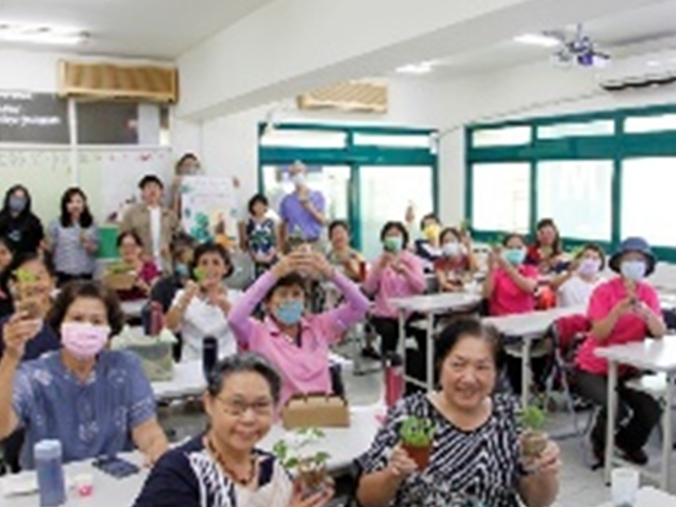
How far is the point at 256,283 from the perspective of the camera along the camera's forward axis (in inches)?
131

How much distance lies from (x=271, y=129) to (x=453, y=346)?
7.14 metres

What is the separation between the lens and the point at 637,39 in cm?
710

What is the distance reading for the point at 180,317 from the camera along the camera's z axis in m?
4.19

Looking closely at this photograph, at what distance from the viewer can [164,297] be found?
4.87 meters

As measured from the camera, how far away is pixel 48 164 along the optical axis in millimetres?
7677

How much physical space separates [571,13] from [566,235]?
5.40m

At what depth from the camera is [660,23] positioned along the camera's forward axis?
638cm

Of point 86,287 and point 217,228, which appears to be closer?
point 86,287

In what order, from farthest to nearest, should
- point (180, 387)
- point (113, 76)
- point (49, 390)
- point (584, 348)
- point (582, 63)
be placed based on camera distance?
point (113, 76) > point (582, 63) > point (584, 348) > point (180, 387) > point (49, 390)

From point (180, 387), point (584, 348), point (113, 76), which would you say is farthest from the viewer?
point (113, 76)

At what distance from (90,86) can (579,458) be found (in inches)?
238

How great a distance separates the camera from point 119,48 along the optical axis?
24.8ft

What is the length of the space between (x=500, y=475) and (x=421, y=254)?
5.85 metres

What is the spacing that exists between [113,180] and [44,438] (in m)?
5.83

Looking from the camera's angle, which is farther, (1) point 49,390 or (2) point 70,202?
(2) point 70,202

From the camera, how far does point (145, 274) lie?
657 centimetres

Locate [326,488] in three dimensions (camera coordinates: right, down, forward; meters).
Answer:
(-0.03, 0.59, 1.77)

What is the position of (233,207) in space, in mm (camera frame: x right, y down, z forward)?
(-1194, -526, 8267)

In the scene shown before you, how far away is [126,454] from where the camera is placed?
8.45ft

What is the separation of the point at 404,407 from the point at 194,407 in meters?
1.87

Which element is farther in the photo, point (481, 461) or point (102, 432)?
point (102, 432)

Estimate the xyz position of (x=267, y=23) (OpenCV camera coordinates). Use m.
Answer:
(-0.56, -1.84, 5.71)
